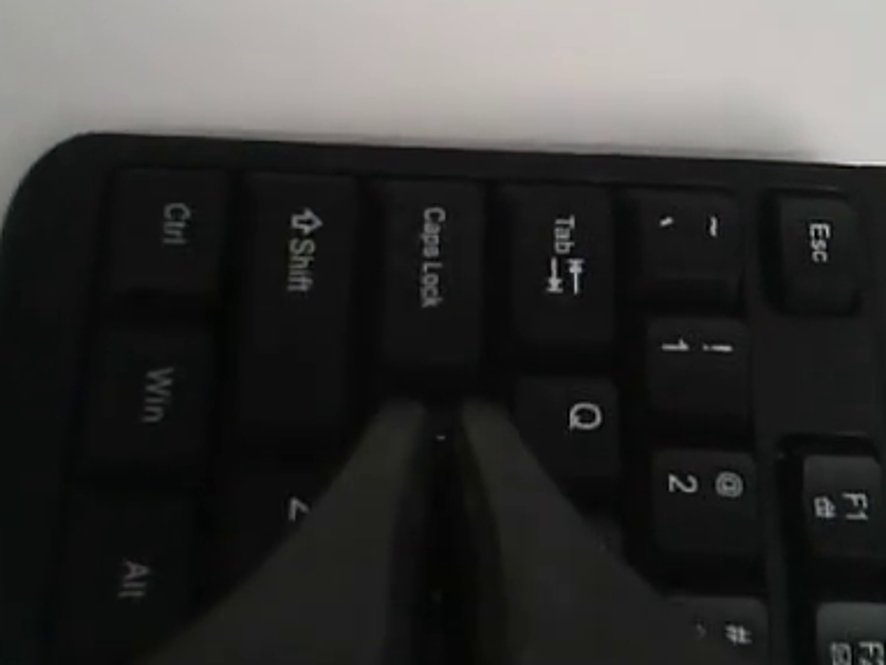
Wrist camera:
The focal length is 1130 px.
Quick one: in the image, is the keyboard at (707,338) right of the key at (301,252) or left of it?
Answer: right
Is the width of the key under 4 cm?
Answer: yes
